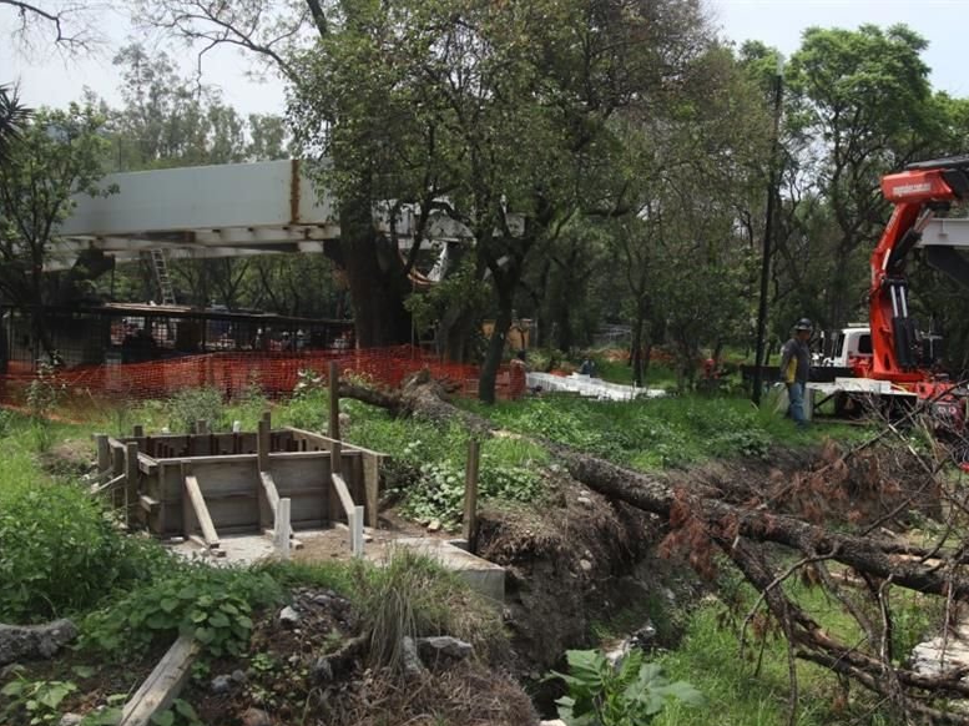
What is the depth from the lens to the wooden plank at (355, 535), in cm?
810.2
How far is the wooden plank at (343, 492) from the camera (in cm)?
907.8
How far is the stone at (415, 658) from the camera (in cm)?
587.1
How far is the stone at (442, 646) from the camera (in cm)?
611.3
